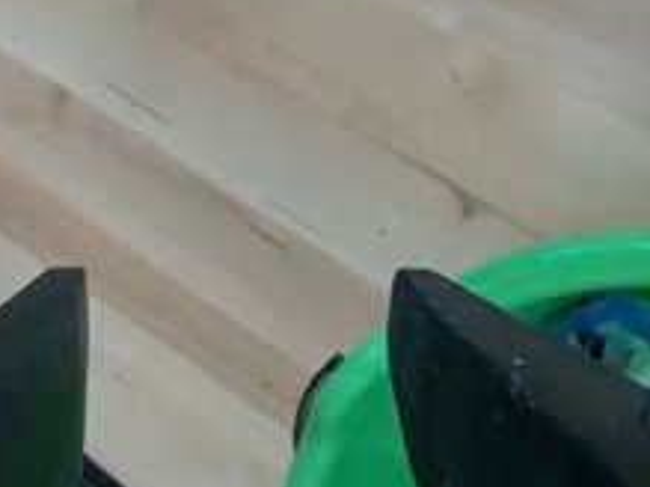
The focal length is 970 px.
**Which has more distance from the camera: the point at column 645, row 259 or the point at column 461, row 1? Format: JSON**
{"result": "point at column 461, row 1"}

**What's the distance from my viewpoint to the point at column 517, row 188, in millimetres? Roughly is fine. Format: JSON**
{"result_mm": 332}

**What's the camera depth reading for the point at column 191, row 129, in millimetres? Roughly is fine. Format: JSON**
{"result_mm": 377}

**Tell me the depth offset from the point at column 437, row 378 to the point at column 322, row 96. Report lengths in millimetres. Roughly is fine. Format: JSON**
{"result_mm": 258}

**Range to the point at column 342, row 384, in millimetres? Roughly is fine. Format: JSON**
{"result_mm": 212}

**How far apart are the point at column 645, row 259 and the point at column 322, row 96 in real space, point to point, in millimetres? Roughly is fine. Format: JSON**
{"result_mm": 184}

